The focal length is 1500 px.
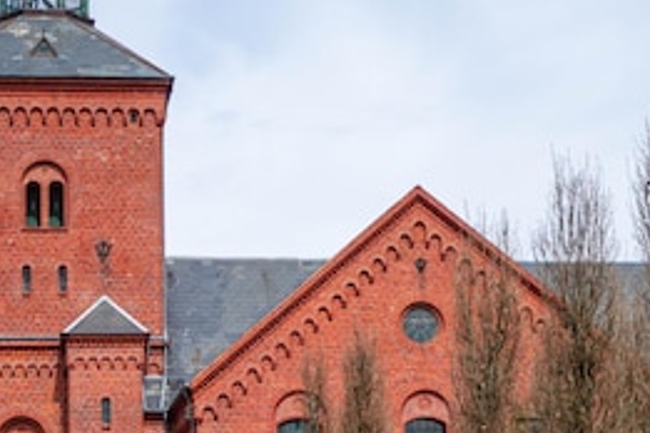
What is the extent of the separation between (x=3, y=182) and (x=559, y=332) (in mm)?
18621

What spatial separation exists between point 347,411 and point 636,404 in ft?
31.8

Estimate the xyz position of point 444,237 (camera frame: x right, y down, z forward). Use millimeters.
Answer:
(3209, 564, 40532)

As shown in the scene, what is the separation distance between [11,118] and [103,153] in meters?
2.71

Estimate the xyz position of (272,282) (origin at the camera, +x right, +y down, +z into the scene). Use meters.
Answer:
(-1.57, 1.97, 44.97)

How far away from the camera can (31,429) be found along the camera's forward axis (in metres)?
40.0

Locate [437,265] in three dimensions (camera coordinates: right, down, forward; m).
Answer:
(3.01, 1.30, 40.55)

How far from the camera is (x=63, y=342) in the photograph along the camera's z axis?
130 ft

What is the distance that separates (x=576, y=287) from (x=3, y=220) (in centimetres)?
1845

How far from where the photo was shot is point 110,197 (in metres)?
41.5

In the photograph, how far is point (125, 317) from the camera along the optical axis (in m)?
40.0

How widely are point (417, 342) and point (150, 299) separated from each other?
24.1 feet

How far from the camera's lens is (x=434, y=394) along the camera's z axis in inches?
1600

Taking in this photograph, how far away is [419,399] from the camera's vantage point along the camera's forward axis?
1599 inches

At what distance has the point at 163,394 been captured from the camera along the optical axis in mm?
40749

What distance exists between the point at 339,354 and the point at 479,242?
470 cm

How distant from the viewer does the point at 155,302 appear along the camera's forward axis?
41.1 meters

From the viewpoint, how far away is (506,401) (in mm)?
30435
